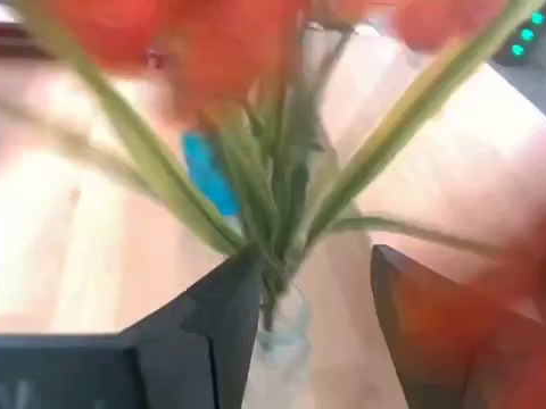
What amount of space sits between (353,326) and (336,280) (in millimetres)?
45

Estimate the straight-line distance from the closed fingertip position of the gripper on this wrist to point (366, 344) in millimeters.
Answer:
220

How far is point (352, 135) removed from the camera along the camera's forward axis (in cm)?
47.1

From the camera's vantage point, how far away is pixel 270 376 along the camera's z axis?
27.0cm

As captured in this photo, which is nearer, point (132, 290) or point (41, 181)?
point (132, 290)

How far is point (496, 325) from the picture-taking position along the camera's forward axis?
6.2cm

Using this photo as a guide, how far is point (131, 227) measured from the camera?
1.130 ft

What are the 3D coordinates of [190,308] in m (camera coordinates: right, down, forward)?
(-0.015, 0.019, 0.067)

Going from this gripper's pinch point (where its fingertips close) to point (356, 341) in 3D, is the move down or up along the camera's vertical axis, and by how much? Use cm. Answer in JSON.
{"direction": "down", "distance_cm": 9.3}

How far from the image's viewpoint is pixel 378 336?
30.2 centimetres

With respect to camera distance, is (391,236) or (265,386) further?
(391,236)

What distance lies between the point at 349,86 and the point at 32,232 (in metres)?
0.46

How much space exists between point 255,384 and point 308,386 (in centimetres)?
3.9

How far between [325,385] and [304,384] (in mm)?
16

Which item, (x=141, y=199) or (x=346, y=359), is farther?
(x=141, y=199)

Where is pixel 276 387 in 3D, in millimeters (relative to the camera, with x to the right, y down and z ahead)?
(3, 132, 265)

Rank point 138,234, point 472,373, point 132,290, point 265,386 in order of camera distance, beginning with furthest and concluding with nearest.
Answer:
point 138,234 → point 132,290 → point 265,386 → point 472,373

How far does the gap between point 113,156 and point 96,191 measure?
0.06 m

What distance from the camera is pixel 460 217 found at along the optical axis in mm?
404

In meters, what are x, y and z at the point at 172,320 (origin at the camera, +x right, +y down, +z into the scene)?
(-0.017, 0.020, 0.063)

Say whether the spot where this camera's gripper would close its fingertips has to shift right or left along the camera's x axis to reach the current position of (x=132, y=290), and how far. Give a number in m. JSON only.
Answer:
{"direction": "left", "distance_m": 0.126}

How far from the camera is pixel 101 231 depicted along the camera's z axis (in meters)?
0.34

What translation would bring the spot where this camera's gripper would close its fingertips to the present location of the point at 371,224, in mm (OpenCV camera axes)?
(91, 3, 277)

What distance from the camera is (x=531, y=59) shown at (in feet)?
9.23

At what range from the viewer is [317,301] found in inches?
12.51

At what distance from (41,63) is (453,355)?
0.62 m

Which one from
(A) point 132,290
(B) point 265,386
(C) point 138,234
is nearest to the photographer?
(B) point 265,386
